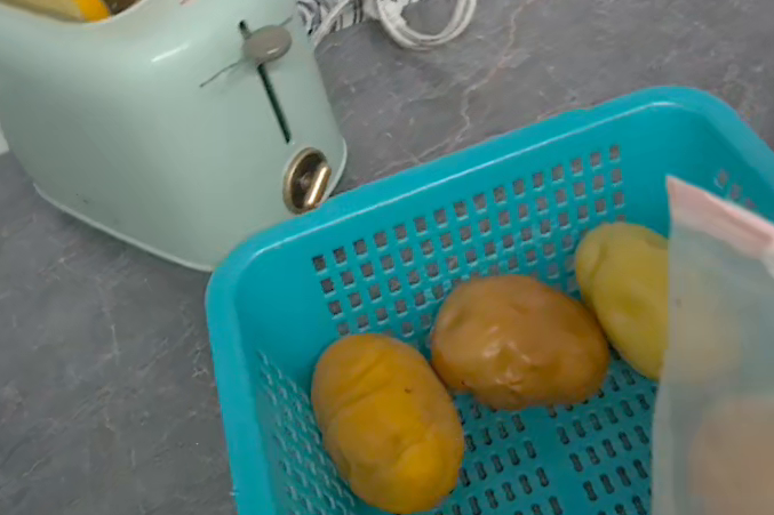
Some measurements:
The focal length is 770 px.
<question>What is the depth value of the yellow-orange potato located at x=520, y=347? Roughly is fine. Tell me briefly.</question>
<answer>From the lens, the yellow-orange potato located at x=520, y=347 is about 36 cm away.</answer>
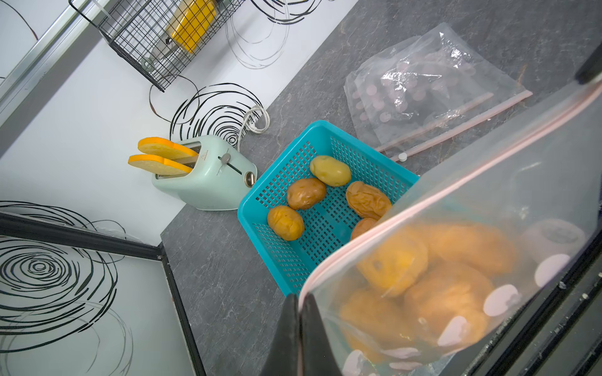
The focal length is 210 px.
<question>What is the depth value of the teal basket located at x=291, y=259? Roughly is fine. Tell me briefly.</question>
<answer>From the lens, the teal basket located at x=291, y=259 is about 42 cm away.</answer>
